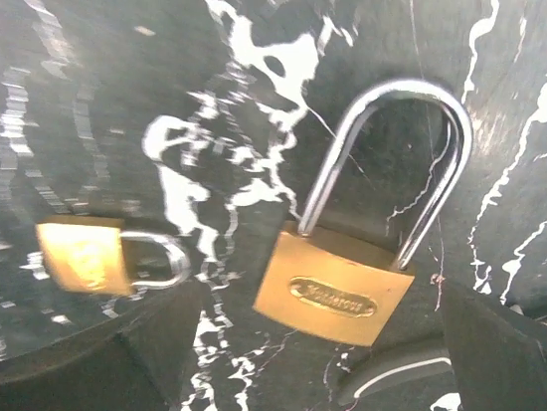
**Question:** If this photo were printed on thin paper and viewed from the printed side, on which side would the shackle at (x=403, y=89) be: right or left?
**Answer:** Right

**Question:** Drag the shackle horizontally toward the nearest side edge of the frame. Which of its sides is at the front, left or right?
**Answer:** Right

